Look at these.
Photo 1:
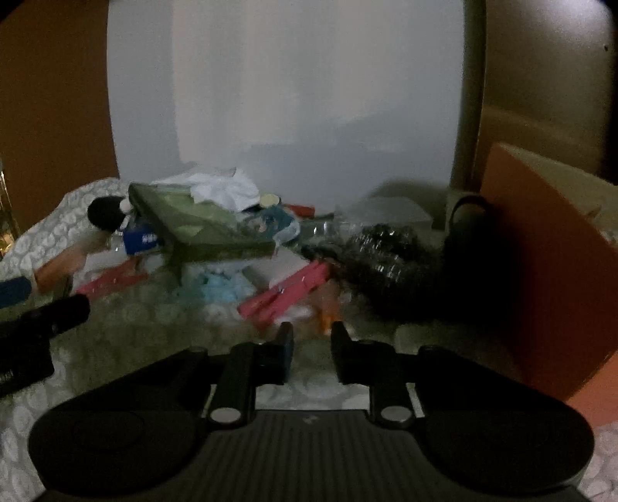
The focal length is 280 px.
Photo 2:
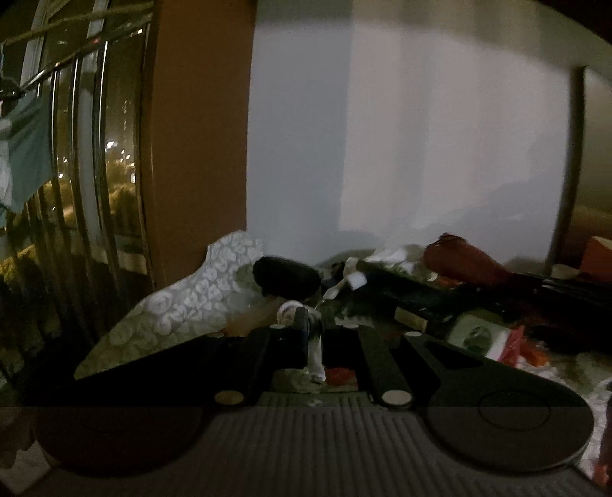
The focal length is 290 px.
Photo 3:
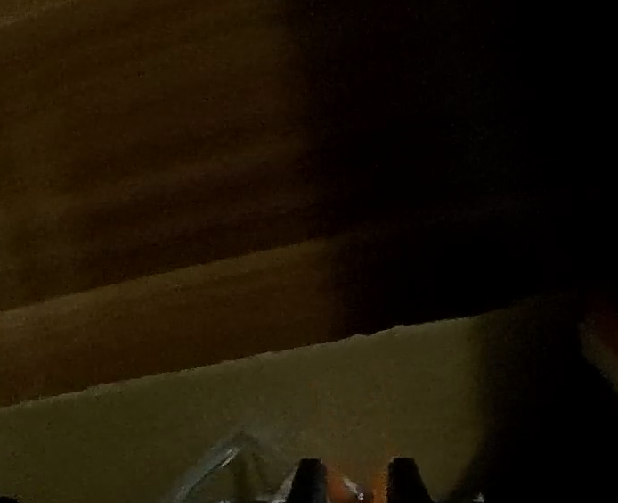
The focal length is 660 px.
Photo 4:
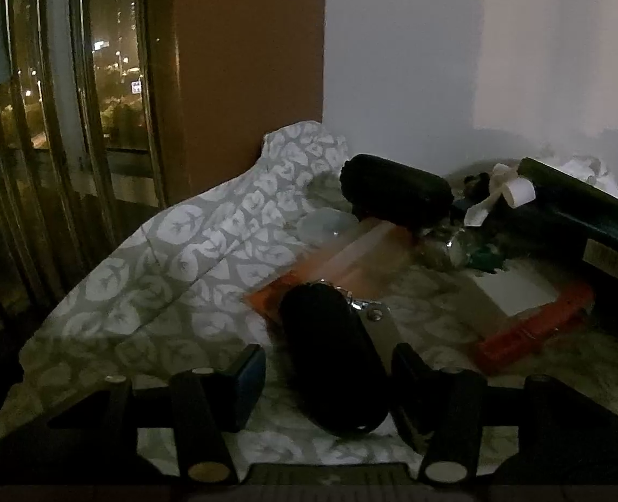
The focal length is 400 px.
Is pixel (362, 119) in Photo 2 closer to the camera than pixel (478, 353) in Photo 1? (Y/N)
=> N
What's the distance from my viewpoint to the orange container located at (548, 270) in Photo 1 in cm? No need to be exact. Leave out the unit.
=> 10
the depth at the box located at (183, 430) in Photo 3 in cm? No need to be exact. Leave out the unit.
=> 24
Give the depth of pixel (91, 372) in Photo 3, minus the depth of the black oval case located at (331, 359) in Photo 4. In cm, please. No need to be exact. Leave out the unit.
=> 15
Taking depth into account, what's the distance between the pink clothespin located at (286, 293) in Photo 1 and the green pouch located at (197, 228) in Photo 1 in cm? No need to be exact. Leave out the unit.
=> 7
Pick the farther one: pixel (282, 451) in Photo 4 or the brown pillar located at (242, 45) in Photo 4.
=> brown pillar located at (242, 45) in Photo 4
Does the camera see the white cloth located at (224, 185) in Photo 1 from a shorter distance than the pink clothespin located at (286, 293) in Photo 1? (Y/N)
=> N
